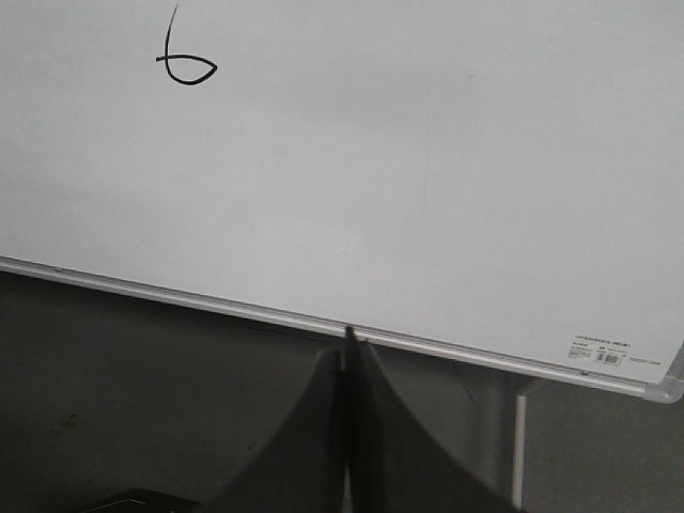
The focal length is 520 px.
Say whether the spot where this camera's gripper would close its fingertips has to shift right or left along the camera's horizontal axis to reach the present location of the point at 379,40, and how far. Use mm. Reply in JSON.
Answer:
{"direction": "right", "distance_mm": 27}

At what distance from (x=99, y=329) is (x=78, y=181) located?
2.729 ft

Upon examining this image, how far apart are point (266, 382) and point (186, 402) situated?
180mm

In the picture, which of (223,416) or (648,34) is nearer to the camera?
(648,34)

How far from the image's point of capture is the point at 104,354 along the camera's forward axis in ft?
3.964

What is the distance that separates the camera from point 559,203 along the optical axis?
0.410 m

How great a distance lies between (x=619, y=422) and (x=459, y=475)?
1077mm

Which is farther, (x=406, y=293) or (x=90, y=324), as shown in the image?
(x=90, y=324)

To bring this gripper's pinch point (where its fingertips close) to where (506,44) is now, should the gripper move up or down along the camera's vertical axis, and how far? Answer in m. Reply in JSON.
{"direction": "up", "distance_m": 0.171}

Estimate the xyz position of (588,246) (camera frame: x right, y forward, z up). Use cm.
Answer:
(19.8, 42.1, -0.2)

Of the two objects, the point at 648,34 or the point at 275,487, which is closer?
the point at 275,487

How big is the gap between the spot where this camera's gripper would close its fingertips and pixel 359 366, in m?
0.017

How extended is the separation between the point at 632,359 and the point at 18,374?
1238 millimetres

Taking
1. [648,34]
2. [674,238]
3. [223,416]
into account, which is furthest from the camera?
[223,416]

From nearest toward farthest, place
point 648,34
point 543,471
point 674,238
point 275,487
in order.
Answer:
point 275,487, point 648,34, point 674,238, point 543,471

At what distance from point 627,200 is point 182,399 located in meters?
1.026

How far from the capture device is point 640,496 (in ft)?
3.396

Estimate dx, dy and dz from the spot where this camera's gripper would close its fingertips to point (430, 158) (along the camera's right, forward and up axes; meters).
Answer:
(0.069, 0.299, 0.099)

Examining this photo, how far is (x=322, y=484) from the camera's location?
0.067 m

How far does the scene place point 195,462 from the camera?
3.660 feet

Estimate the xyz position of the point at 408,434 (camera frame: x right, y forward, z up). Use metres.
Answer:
(0.010, 0.078, -0.028)

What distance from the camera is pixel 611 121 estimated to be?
1.236 feet

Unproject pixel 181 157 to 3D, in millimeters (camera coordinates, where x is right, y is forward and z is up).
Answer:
(-137, 460, 75)

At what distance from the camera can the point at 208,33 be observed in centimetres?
40.6

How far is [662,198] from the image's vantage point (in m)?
0.393

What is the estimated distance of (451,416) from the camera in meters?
1.042

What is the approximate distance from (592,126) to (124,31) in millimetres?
362
